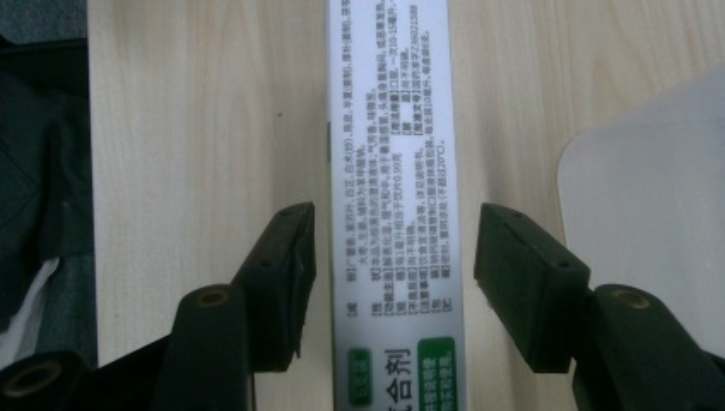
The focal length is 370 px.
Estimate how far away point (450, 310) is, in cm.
7.5
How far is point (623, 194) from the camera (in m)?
0.182
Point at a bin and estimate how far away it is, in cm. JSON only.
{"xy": [648, 197], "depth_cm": 18.3}
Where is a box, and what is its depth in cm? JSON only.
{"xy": [389, 172], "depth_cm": 7.6}
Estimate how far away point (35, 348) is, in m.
0.236
